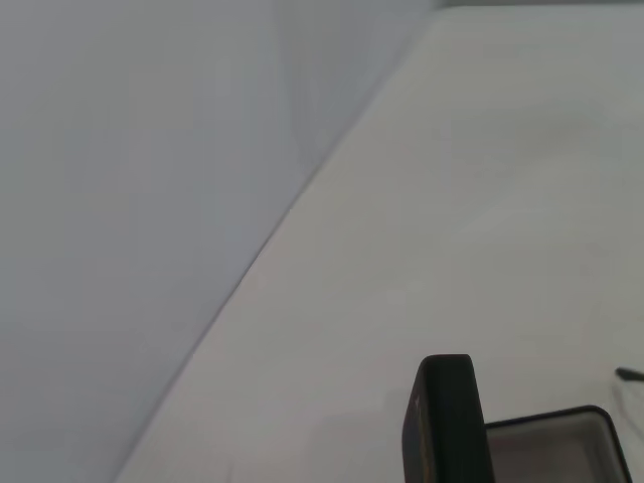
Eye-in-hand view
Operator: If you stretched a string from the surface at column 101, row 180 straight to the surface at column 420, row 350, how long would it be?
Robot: 22.0 centimeters
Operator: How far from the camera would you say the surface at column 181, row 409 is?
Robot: 40.0 centimeters
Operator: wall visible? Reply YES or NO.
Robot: YES
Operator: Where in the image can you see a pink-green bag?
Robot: pink-green bag not visible
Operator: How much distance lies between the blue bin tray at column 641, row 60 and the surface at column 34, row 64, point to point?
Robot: blue bin tray not visible
